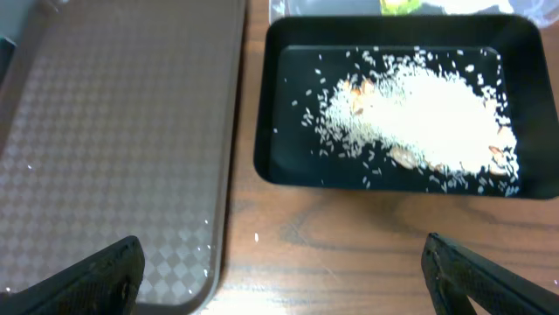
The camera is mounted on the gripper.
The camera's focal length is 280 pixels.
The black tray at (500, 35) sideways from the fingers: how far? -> 236 millimeters right
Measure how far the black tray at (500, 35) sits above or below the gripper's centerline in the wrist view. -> 64 millimeters up
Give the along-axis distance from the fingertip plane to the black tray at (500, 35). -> about 255 millimeters
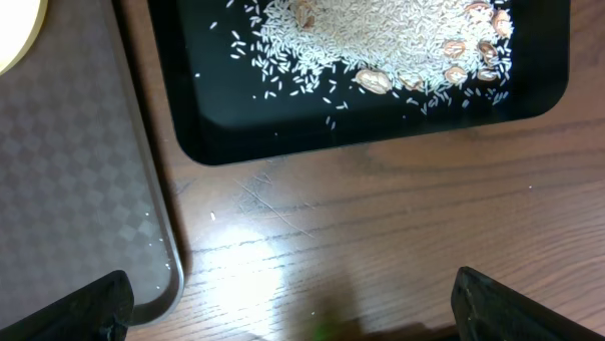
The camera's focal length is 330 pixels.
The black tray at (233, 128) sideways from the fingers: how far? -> 43 millimeters left
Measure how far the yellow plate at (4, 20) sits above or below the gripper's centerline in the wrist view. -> 79 millimeters up
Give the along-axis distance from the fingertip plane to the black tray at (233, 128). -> about 182 millimeters
